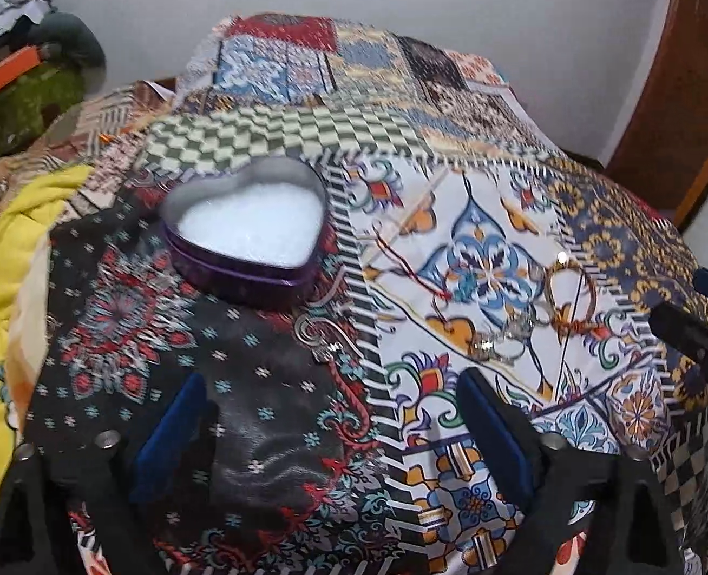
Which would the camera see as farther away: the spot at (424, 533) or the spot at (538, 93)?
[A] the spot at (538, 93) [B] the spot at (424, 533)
A

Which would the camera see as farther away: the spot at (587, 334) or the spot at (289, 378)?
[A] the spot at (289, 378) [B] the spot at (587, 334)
B

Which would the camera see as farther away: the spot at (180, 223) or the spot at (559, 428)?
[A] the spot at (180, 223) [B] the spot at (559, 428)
A

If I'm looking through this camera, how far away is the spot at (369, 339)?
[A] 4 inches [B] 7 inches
B

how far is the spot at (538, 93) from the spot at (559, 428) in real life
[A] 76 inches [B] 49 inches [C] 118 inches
A

